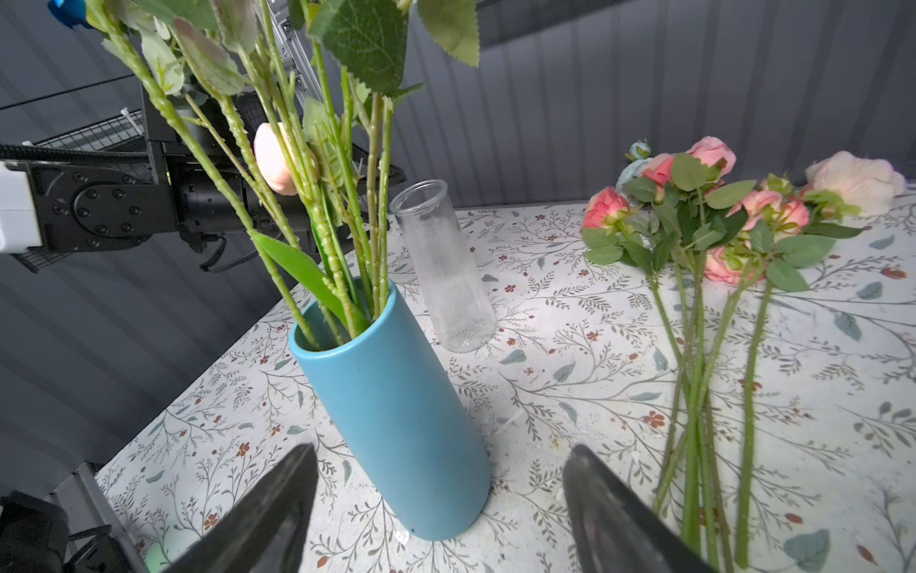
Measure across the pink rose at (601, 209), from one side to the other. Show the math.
Real size ≈ 5.3 cm
Edges: (592, 197), (613, 224)
Size in the image = √((613 − 592)² + (224 − 197)²) = 34 px
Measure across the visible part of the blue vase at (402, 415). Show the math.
Real size ≈ 7.8 cm
Edges: (349, 447), (452, 387)
Size in the image = √((452 − 349)² + (447 − 387)²) = 119 px
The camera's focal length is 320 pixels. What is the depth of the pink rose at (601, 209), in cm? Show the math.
Distance = focal length × real size / size in the image = 320 × 5.3 / 34 = 49.9 cm
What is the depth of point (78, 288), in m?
0.50
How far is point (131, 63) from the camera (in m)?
0.15
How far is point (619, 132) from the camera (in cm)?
55.0
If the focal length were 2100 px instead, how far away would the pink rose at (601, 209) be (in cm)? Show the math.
Distance = focal length × real size / size in the image = 2100 × 5.3 / 34 = 327.4 cm
